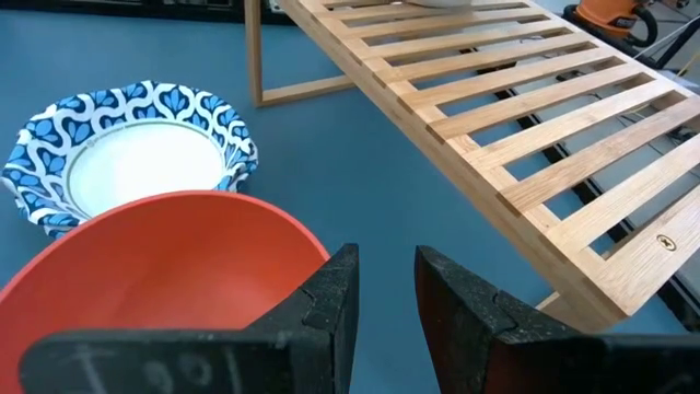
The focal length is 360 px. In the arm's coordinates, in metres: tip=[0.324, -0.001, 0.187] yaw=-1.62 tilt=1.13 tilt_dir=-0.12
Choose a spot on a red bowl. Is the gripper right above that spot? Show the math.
Red bowl: pixel (164, 252)
Where the gripper would land: below the image
Offset right in the image ≈ -0.109 m
Offset up in the image ≈ 0.065 m
Image right, in the arm's axes = (cos(yaw), sin(yaw)) = (cos(-1.62), sin(-1.62)) = (-0.049, -0.999)
Image up, in the arm's axes = (-sin(yaw), cos(yaw)) = (0.999, -0.049)
Move = offset right × image right + offset up × image up = -0.109 × (-0.049, -0.999) + 0.065 × (0.999, -0.049) = (0.070, 0.106) m
Target = tip + move = (0.324, -0.001) + (0.070, 0.106) = (0.394, 0.105) m
Length of the move = √(0.070² + 0.106²) = 0.127 m
Lined up (within 0.02 m)? 0.127 ≥ 0.02, so no
